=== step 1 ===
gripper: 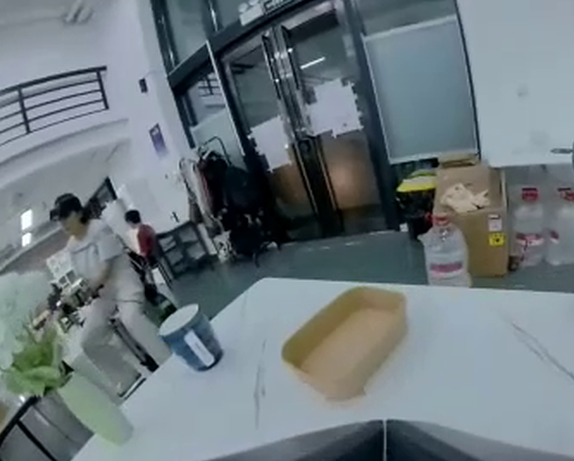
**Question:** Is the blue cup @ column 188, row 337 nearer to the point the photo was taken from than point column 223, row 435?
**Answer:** no

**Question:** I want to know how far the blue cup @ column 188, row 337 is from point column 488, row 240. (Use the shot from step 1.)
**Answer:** approx. 65.3 inches

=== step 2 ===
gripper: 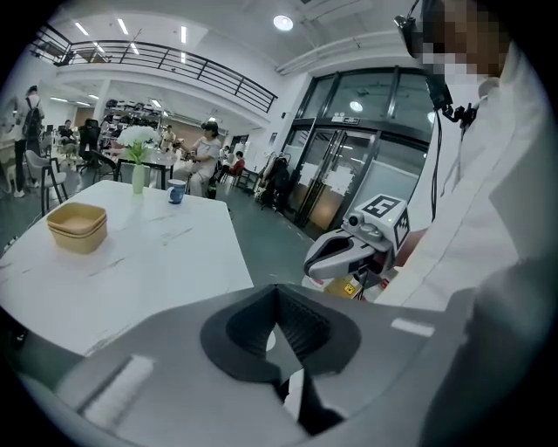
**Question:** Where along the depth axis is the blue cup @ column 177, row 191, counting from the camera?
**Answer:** approx. 17.9 inches

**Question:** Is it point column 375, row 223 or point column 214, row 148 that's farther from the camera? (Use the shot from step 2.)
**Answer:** point column 214, row 148

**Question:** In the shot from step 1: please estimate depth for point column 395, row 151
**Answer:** approx. 99.1 inches

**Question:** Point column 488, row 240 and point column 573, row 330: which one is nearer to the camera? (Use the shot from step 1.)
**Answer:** point column 573, row 330

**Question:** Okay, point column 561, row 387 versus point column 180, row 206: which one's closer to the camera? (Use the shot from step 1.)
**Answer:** point column 561, row 387

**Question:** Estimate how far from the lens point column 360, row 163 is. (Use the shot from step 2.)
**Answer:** approx. 85.5 inches

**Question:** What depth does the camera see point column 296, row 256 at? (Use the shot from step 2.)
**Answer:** approx. 78.4 inches

